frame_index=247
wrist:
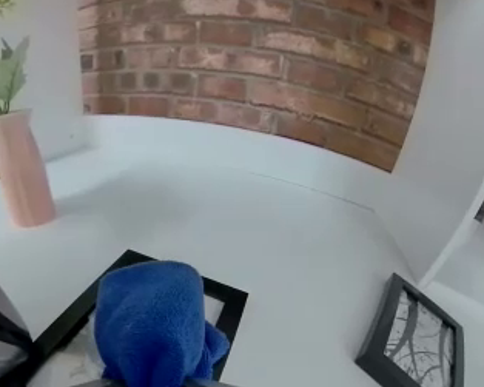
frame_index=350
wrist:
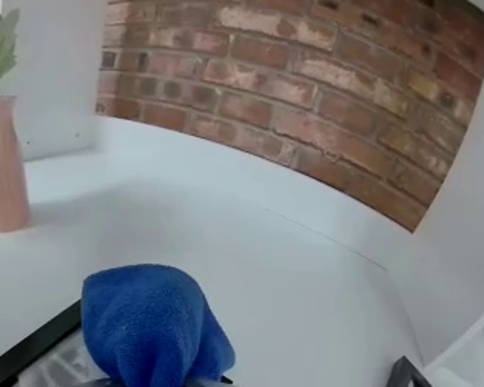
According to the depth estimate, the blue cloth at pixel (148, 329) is 3 inches from the camera.
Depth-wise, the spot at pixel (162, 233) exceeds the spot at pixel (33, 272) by 5 inches.
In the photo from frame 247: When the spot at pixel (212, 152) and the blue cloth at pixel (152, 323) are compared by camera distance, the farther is the spot at pixel (212, 152).
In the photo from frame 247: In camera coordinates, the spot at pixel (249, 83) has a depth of 21 inches.
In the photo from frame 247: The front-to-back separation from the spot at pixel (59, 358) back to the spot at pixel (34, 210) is 5 inches.
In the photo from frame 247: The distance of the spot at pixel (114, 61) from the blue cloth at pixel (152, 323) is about 26 inches.
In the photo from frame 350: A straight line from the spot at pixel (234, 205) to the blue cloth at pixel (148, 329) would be 13 inches long.
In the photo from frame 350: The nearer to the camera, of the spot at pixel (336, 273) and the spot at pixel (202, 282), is the spot at pixel (202, 282).
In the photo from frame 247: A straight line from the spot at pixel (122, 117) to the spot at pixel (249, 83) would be 11 inches long.
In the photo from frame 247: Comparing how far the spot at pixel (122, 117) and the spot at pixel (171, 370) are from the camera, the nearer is the spot at pixel (171, 370).
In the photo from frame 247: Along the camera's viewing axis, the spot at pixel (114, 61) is 21 inches out.
